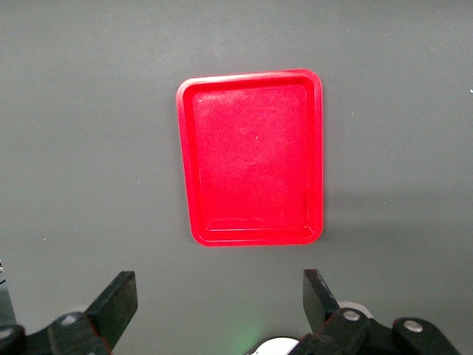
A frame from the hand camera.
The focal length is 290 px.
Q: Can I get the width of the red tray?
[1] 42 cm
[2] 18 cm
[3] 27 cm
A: 3
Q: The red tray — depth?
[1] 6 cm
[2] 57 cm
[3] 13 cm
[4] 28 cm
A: 2
